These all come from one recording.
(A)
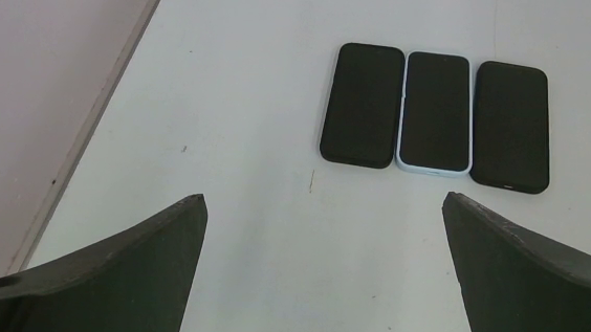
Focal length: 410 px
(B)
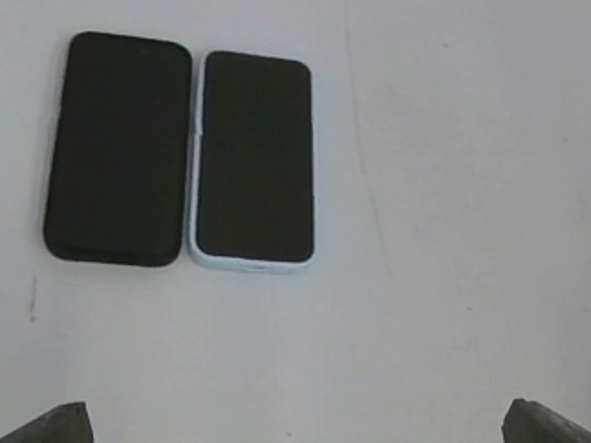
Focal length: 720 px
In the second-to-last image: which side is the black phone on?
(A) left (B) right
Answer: B
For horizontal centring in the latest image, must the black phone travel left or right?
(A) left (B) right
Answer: B
